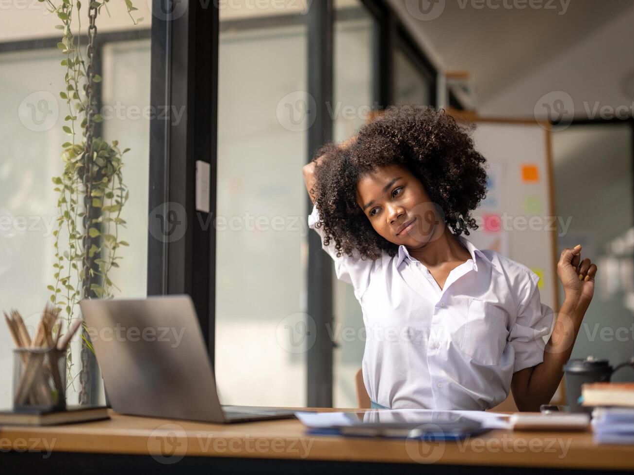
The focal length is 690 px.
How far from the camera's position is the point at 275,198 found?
2.96 metres

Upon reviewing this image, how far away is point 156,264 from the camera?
1813 mm

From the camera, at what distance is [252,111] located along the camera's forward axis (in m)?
2.70

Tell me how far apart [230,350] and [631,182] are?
408 centimetres

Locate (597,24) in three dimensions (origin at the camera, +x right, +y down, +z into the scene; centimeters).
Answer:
(228, -173, 560)

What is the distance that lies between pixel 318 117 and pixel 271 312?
3.00 feet

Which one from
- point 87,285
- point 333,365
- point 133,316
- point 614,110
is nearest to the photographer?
point 133,316

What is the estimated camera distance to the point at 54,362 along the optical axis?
1156mm

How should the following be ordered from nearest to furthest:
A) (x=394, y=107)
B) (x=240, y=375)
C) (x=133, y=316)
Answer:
(x=133, y=316), (x=394, y=107), (x=240, y=375)

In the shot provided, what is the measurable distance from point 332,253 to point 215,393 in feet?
3.05

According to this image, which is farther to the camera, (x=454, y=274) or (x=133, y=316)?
(x=454, y=274)

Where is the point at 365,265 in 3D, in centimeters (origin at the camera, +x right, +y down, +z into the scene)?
(13, 8, 190)

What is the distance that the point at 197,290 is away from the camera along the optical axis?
1.87 metres

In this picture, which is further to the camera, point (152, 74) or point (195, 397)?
point (152, 74)

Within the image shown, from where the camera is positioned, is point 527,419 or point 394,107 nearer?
point 527,419

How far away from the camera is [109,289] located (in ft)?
5.60

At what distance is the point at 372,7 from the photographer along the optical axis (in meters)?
3.85

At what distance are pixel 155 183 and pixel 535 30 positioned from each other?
4.15 meters

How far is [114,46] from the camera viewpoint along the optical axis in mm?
1724

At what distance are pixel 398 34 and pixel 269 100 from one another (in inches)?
71.1

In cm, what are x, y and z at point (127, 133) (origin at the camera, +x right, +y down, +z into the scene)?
(-48, -27, 178)

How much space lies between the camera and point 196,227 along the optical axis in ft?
6.13

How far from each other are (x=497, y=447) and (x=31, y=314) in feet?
3.37
